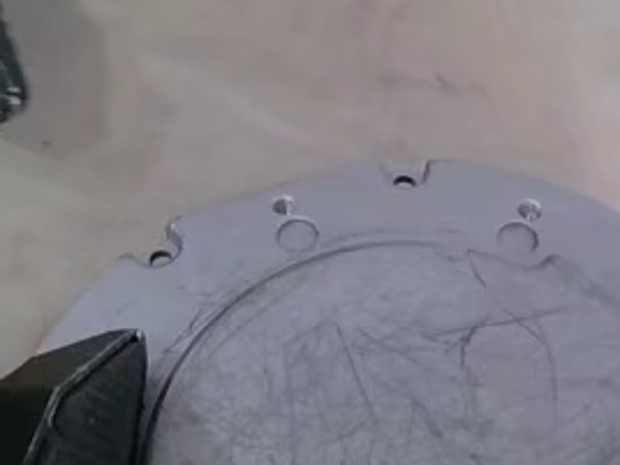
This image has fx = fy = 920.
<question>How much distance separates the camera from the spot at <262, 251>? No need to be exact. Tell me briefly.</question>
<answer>The spot at <262, 251> sits about 111 mm away.</answer>
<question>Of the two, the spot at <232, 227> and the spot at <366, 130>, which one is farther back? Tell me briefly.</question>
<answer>The spot at <366, 130>, by depth.</answer>
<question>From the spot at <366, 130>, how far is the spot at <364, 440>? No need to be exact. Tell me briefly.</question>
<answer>Best guess: 77 mm.</answer>
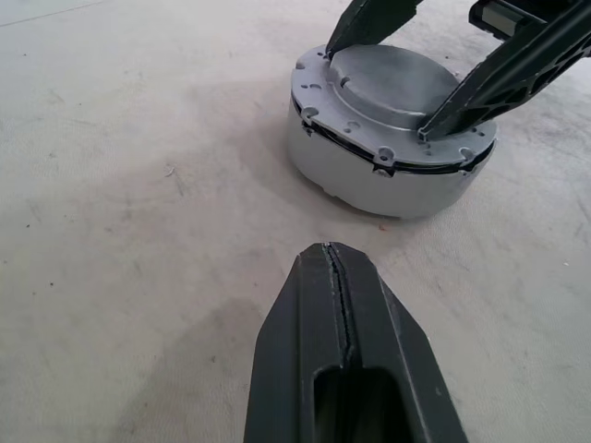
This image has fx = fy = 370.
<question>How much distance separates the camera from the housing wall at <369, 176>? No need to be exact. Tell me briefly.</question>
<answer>The housing wall at <369, 176> sits about 143 mm away.</answer>
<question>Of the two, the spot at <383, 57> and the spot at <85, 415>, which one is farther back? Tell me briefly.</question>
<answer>The spot at <383, 57>, by depth.</answer>
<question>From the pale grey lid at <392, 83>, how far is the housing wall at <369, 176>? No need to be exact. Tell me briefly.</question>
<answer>Best guess: 44 mm.</answer>
